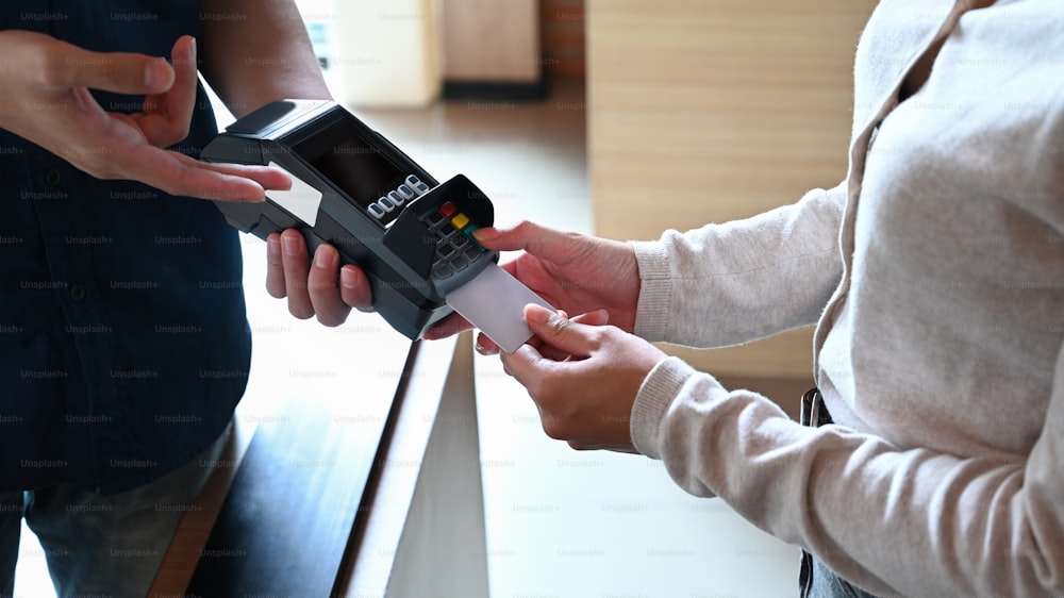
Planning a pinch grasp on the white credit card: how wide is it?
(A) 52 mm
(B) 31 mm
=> A
